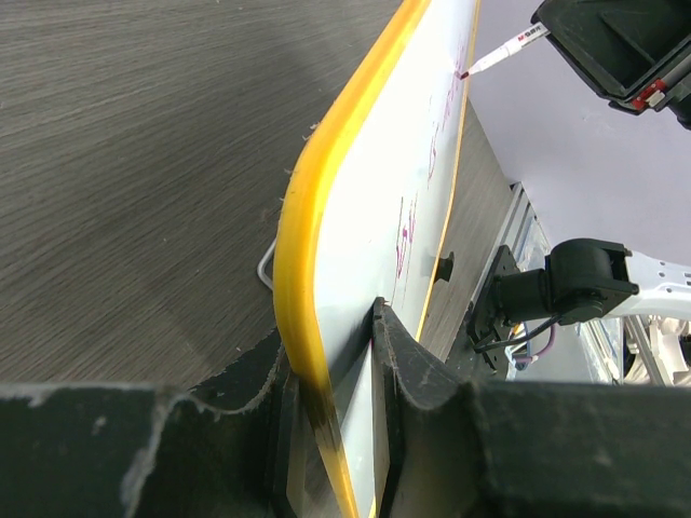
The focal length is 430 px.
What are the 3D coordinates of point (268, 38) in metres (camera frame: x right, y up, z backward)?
(-0.065, 0.186, -0.351)

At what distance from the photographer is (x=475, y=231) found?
0.577m

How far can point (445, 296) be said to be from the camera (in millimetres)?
467

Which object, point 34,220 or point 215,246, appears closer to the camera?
point 34,220

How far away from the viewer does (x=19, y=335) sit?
18.1 cm

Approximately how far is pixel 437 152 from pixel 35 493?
251 mm

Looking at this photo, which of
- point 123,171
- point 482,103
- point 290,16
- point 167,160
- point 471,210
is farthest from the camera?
point 482,103

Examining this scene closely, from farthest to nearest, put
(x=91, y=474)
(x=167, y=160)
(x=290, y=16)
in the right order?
(x=290, y=16) > (x=167, y=160) > (x=91, y=474)

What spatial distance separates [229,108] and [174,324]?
159mm

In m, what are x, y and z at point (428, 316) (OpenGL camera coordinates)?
(0.083, -0.056, -0.431)

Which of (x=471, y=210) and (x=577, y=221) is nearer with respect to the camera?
(x=471, y=210)

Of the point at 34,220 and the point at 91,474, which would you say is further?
the point at 34,220

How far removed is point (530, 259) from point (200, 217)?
602mm

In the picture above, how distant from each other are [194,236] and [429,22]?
17.5 cm

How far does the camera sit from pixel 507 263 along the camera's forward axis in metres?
0.600

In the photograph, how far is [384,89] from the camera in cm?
10.8

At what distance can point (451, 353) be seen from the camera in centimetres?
44.8

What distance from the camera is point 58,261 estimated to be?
19.8cm

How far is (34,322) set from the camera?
7.31 inches

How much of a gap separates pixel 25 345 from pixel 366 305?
0.509ft

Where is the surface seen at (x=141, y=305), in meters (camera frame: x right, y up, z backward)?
(-0.108, -0.024, -0.222)

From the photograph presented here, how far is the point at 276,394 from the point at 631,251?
1.710 feet

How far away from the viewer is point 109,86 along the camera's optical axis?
23.8 cm
